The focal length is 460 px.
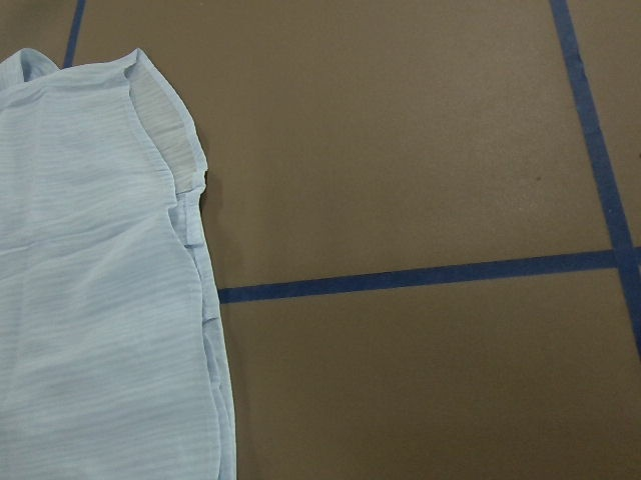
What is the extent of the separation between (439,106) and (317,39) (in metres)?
0.11

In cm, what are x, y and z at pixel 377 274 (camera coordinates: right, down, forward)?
(3.3, 2.1, 27.4)

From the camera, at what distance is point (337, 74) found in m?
0.33

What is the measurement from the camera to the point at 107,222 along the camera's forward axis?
0.34 metres

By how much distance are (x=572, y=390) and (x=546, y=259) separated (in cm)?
6.8

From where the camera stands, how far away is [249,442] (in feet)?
0.86

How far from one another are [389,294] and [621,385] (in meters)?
0.12

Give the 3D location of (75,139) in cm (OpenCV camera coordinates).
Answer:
(-20.4, -8.2, 38.3)

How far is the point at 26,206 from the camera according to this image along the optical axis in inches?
14.61

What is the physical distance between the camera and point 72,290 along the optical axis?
0.33 meters

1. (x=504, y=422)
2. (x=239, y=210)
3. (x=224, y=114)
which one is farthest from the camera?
(x=224, y=114)

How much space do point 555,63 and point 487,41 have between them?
4.6cm

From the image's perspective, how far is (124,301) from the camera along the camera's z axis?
1.018 feet

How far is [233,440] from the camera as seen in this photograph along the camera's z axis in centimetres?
26.1

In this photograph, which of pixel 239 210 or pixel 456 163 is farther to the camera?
pixel 239 210

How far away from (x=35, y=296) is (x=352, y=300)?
23.5 cm

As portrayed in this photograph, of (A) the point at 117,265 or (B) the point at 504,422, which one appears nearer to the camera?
(B) the point at 504,422

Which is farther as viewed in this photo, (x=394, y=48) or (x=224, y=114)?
(x=224, y=114)

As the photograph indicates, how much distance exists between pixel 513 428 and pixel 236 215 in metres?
0.21

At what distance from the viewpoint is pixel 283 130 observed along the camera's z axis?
0.33 meters

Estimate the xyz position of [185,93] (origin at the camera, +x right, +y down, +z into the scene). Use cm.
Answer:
(-10.8, -11.6, 36.8)

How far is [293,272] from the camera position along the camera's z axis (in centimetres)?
28.9

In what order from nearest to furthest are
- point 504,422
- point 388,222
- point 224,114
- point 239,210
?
point 504,422 → point 388,222 → point 239,210 → point 224,114
